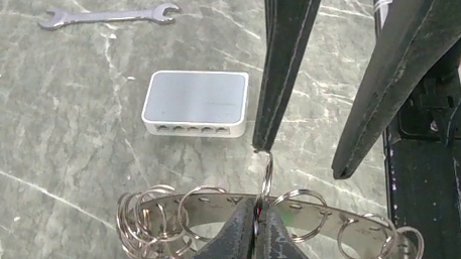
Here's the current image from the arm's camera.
Q1. What is the remaining forward travel for the fingers to reach the small white box at 195,106?
A1. 241 millimeters.

Q2. So is the small white box at 195,106 left of the fingers, or right of them?
A2. Left.

